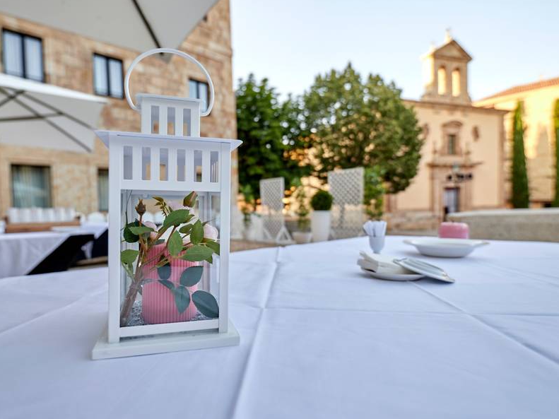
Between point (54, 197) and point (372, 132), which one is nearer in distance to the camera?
point (54, 197)

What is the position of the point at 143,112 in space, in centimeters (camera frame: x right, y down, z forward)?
(-20, -14, 44)

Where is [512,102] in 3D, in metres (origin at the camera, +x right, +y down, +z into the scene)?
(13.26, -6.12, 18.15)

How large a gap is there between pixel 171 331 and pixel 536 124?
2285 cm

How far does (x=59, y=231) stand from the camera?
2.22 meters

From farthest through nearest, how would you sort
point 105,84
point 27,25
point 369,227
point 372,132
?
point 372,132 → point 105,84 → point 27,25 → point 369,227

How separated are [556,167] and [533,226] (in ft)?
49.3

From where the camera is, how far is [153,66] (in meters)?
6.25

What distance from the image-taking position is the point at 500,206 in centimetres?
1448

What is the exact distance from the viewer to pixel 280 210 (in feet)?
21.1

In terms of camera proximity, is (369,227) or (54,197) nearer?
(369,227)

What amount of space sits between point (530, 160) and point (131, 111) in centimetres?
2057

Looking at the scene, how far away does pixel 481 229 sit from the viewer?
11.8 ft

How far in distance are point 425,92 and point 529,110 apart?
873cm

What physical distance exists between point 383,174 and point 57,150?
839 cm

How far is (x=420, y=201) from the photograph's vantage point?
1319cm

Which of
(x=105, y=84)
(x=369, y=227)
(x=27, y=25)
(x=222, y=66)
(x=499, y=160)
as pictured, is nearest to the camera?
(x=369, y=227)

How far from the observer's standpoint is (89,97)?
3.04 m

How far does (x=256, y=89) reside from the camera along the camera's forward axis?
28.9 ft

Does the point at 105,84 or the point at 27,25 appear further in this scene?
the point at 105,84

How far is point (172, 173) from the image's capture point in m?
0.41

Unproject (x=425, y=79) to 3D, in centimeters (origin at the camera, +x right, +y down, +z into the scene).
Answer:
(646, -578, 1403)

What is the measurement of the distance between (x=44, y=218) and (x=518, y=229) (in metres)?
4.53
